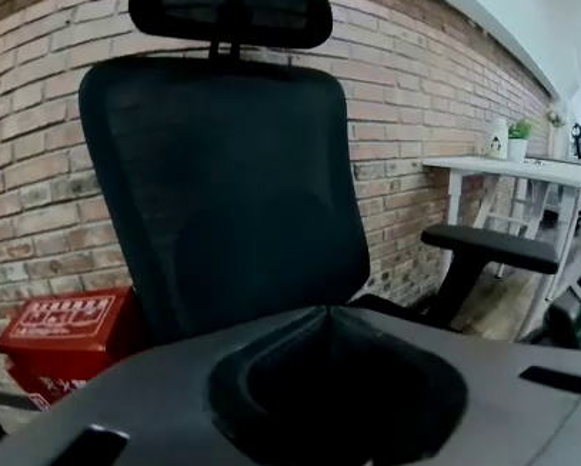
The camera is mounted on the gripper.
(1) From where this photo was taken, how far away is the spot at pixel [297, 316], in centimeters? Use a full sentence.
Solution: The spot at pixel [297, 316] is at a depth of 9.9 centimeters.
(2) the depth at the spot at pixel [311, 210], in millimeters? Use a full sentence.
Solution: The camera sees the spot at pixel [311, 210] at a depth of 422 millimeters.
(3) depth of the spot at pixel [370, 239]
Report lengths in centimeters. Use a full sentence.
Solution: The spot at pixel [370, 239] sits 70.9 centimeters from the camera.
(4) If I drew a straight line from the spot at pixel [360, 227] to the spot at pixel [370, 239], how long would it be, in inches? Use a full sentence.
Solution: The spot at pixel [370, 239] lies at a distance from the spot at pixel [360, 227] of about 10.6 inches.
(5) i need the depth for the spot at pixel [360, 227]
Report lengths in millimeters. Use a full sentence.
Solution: Along the camera's viewing axis, the spot at pixel [360, 227] is 468 millimeters out.
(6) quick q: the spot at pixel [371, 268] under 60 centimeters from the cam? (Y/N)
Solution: N.
